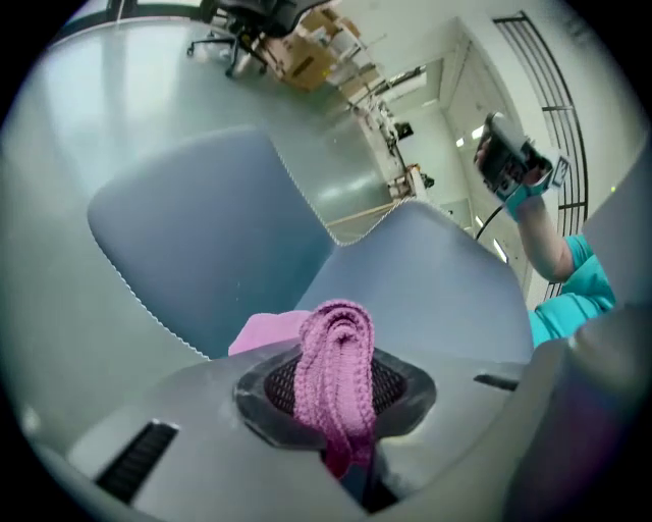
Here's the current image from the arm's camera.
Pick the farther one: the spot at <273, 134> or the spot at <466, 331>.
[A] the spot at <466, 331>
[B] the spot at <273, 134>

B

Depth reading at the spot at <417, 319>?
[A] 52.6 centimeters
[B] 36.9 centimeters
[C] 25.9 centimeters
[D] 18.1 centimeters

D

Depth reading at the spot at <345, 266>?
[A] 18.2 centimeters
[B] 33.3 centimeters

B

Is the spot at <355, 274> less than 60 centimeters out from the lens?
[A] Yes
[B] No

A

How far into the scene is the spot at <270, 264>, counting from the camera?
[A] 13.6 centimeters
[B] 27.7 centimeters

B

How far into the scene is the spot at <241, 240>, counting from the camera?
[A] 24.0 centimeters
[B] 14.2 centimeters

A

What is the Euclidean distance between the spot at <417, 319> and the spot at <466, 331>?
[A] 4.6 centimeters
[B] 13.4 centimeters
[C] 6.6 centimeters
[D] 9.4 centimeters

C

